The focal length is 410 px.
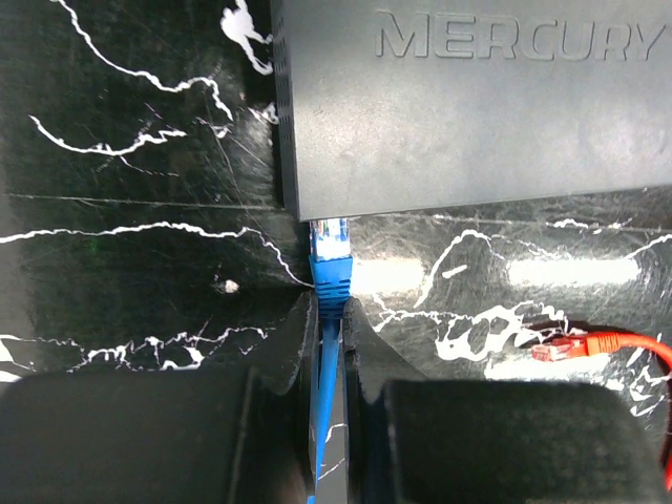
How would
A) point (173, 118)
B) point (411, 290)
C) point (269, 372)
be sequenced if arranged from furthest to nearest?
point (411, 290), point (173, 118), point (269, 372)

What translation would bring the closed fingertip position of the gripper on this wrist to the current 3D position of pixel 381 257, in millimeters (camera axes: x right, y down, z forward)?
(19, -19, 8)

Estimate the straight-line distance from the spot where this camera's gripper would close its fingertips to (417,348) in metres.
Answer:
0.048

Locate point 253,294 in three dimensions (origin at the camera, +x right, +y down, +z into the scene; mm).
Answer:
(-30, 14, 146)

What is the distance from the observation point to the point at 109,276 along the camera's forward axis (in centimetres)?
13.1

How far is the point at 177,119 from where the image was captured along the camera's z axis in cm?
12.4

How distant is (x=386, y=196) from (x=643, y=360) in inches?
7.68

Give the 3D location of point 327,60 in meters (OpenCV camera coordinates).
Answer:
(-0.003, -0.052, 0.108)

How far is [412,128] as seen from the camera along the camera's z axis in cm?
12.0

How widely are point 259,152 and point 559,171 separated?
102 mm

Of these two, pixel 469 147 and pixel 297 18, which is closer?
pixel 297 18

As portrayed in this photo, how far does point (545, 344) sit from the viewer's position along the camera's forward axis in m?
0.190

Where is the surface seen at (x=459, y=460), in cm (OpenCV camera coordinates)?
(1.1, 1.9, 3.7)

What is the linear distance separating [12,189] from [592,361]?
0.254 metres

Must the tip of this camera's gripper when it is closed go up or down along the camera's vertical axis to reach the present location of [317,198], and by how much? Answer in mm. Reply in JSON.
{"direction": "up", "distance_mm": 36}

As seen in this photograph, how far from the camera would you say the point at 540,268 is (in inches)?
7.16

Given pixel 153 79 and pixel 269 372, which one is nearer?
pixel 269 372

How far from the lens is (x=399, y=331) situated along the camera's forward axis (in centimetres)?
16.9

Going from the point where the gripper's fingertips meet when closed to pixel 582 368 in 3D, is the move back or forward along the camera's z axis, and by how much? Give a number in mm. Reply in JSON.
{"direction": "forward", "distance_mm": 58}

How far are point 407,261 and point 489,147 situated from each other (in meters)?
0.053

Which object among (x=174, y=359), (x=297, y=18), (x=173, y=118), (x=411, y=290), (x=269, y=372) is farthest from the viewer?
(x=411, y=290)

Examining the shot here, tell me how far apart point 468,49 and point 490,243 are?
79 mm

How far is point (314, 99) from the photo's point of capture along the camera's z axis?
110 millimetres

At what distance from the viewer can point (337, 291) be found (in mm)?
137

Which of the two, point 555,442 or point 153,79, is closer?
point 555,442

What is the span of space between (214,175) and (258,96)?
2.9cm

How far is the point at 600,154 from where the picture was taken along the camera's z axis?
14.3 centimetres
